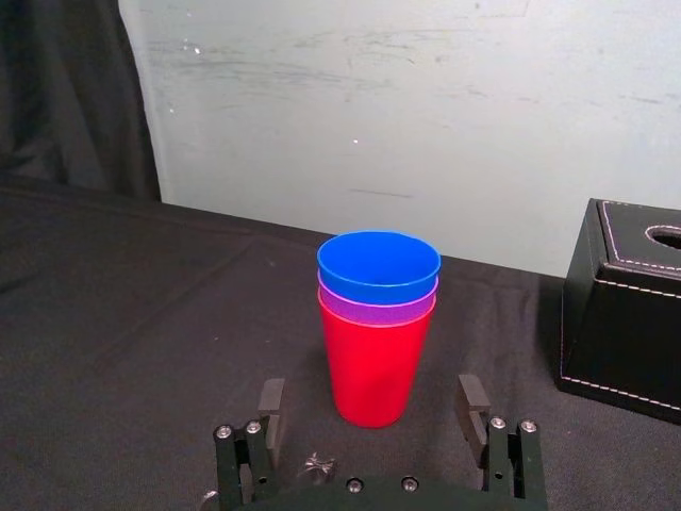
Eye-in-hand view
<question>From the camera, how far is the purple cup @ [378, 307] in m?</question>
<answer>0.197 m</answer>
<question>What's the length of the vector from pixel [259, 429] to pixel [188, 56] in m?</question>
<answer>0.817 m</answer>
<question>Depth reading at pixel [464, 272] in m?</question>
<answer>0.418 m</answer>
